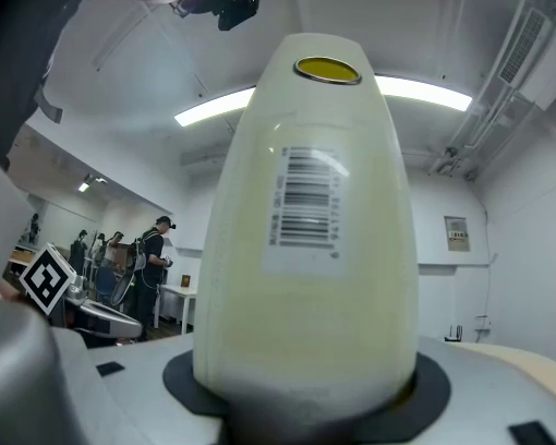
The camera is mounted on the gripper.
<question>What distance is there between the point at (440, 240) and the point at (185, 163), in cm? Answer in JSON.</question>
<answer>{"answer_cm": 465.2}</answer>
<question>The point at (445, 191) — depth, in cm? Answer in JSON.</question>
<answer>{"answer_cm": 183.5}</answer>
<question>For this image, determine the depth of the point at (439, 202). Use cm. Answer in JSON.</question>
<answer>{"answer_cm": 182.0}</answer>
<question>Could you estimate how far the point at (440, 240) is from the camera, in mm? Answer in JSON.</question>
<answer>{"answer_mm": 1652}</answer>
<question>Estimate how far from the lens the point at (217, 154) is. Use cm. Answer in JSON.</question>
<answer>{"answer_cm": 290.6}</answer>
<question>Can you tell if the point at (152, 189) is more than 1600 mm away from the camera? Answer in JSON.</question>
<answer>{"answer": true}</answer>
